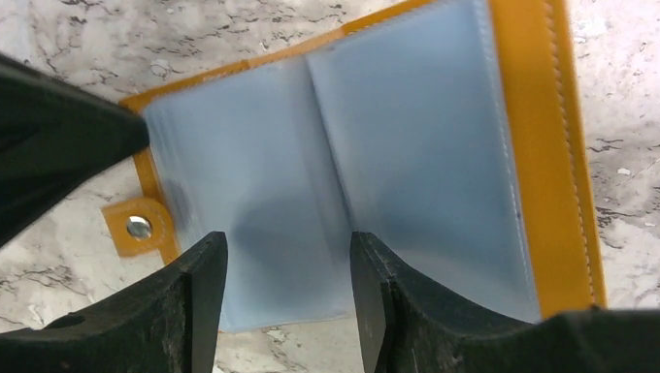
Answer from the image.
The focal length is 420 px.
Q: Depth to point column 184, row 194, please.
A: About 16 centimeters from the camera.
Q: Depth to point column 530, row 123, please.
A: About 14 centimeters from the camera.
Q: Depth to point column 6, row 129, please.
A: About 11 centimeters from the camera.
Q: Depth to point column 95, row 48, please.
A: About 16 centimeters from the camera.
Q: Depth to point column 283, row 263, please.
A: About 16 centimeters from the camera.
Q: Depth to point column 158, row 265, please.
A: About 18 centimeters from the camera.
